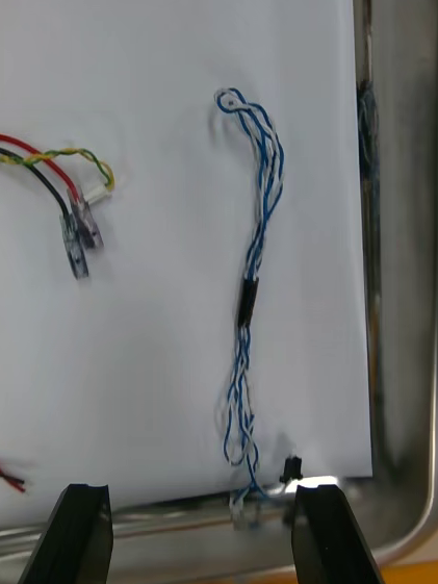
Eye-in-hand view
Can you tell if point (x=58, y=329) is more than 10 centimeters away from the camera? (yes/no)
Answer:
Yes
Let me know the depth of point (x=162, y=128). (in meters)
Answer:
0.140 meters
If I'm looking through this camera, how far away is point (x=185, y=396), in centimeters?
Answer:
17.3 centimeters
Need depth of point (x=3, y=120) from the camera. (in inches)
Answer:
5.3 inches
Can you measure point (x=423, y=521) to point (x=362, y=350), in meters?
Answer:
0.071 meters
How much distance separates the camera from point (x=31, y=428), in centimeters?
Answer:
17.2 centimeters
